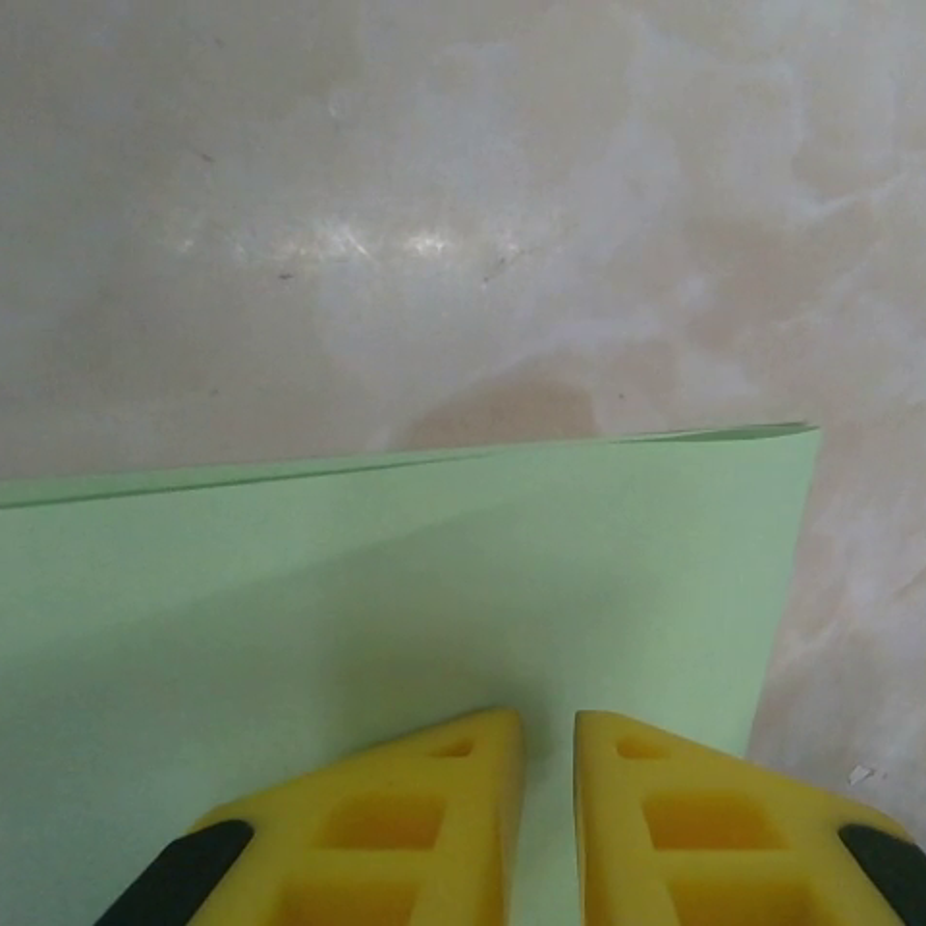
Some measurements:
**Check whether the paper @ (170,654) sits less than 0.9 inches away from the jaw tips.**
no

